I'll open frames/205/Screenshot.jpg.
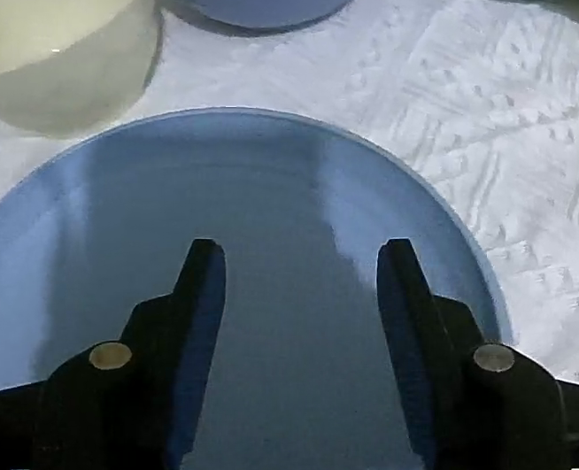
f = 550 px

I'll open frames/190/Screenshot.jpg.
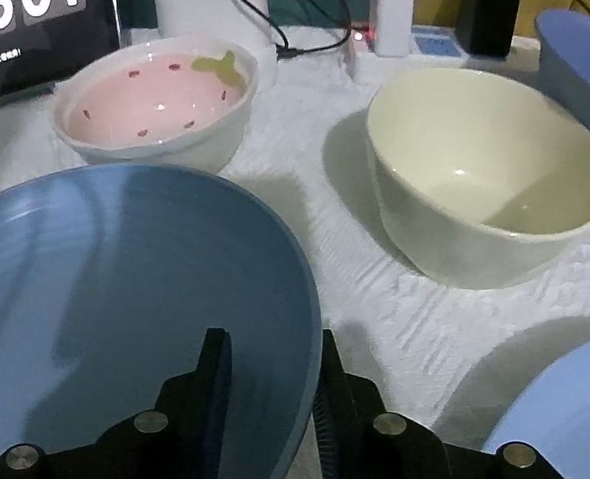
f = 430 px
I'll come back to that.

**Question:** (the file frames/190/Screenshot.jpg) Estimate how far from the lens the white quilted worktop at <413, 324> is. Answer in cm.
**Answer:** 18.9 centimetres

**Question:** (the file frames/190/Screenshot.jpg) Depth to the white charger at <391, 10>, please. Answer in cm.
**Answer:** 27.0 centimetres

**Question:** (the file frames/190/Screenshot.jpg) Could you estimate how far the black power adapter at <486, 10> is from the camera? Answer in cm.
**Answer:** 27.0 centimetres

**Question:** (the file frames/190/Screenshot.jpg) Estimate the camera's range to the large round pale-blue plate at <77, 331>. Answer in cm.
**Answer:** 15.4 centimetres

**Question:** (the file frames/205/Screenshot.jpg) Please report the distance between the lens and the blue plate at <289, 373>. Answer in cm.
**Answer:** 17.9 centimetres

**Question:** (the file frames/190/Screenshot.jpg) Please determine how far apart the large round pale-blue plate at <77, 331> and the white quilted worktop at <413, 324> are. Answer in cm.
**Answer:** 14.5 centimetres

